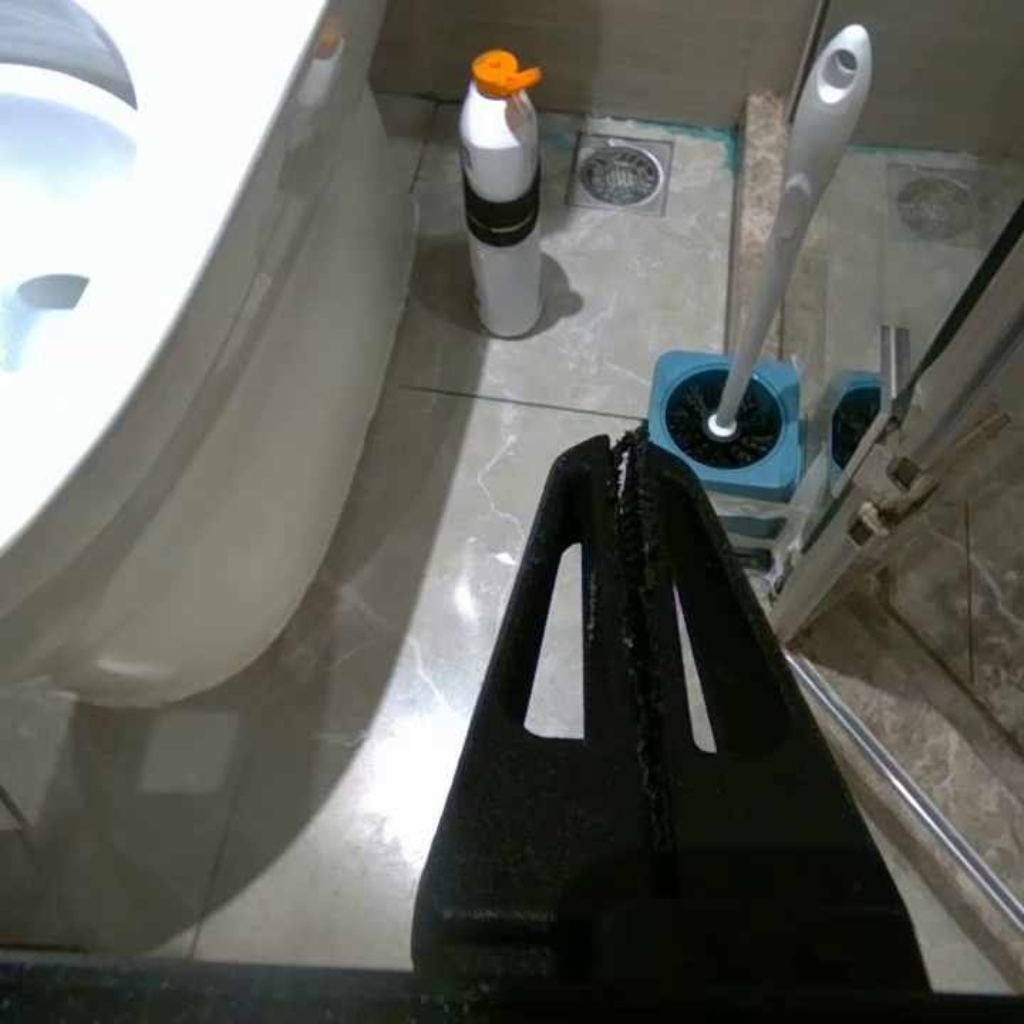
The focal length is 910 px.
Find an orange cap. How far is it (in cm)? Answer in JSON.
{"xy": [501, 80], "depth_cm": 59.4}
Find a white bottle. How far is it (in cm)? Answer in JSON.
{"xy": [501, 175], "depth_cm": 65.0}
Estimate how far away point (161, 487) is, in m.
0.433
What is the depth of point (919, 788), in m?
0.623
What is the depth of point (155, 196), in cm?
39.9
